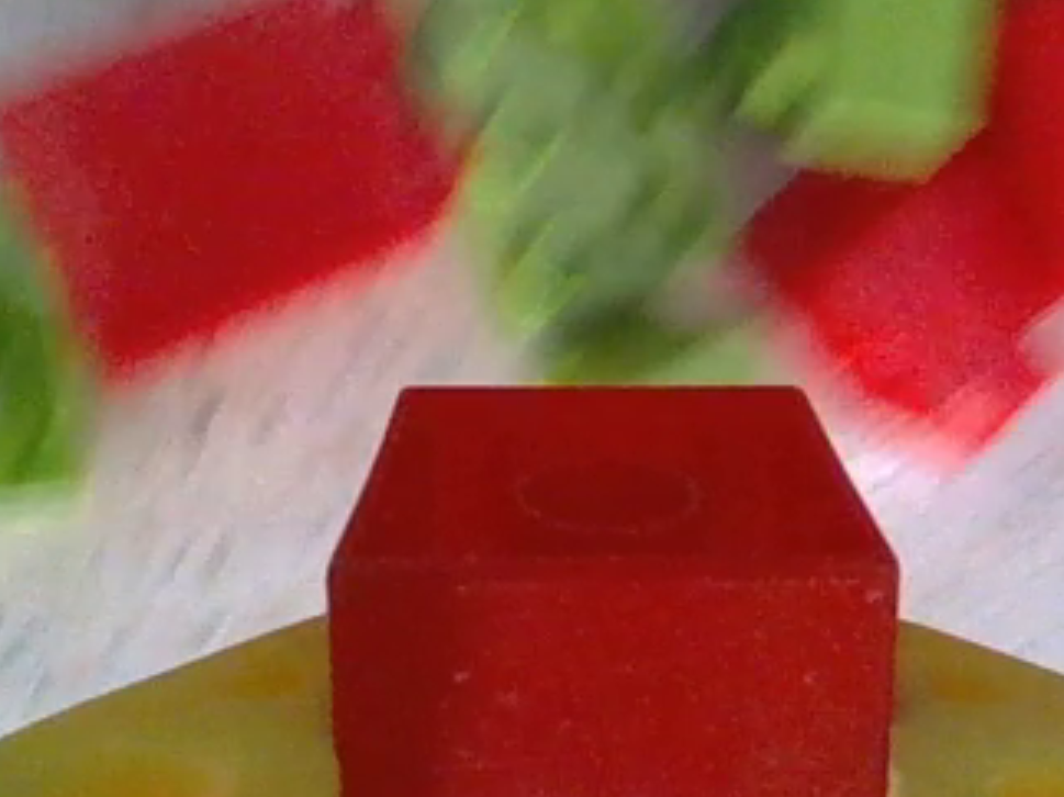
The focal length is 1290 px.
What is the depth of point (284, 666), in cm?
8.1
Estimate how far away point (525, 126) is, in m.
0.156
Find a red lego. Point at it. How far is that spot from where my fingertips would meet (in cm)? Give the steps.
Where the fingertips would meet: pixel (613, 689), depth ~ 9.3 cm
Red lego: pixel (614, 657), depth ~ 6.5 cm
Ahead = object depth - fingertip depth = 6.5 - 9.3 = -2.8 cm
Right of the fingertips ~ 0.0 cm
Down from the fingertips ~ -1.2 cm
Total distance = sqrt(ahead**2 + right**2 + down**2) = sqrt((-2.8)**2 + 0.0**2 + (-1.2)**2) = 3.0 cm
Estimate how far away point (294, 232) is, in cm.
13.0
